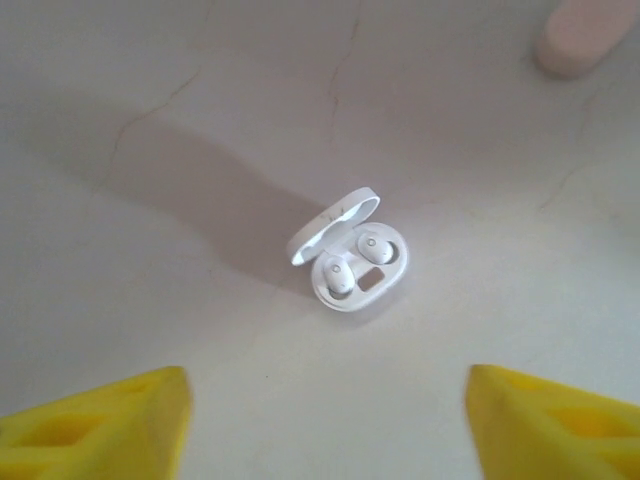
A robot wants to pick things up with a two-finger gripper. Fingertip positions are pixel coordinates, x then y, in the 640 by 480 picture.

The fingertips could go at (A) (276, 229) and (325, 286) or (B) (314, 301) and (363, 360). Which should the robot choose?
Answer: A

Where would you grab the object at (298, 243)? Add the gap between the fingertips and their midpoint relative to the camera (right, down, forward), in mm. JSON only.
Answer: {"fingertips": [[269, 279], [405, 216]], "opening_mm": 86, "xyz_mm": [10, 5, 226]}

